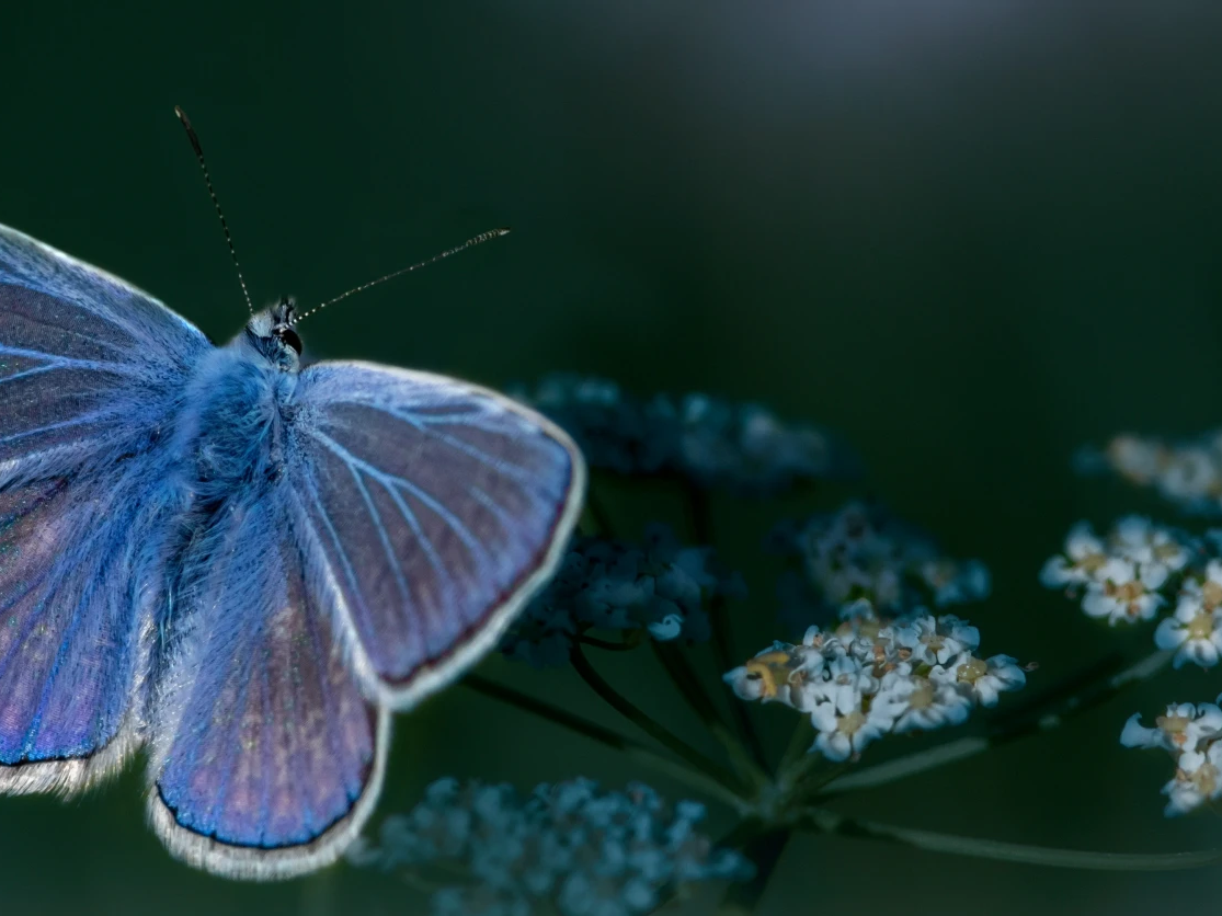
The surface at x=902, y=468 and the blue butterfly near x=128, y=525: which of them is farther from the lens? the surface at x=902, y=468
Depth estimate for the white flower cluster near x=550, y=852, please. about 5.7 cm
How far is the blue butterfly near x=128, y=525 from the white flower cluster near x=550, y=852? about 2.0 cm
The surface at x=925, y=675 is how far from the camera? about 6.1 cm
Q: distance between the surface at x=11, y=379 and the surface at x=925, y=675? about 3.5 cm
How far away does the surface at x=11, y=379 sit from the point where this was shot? about 6.5 cm
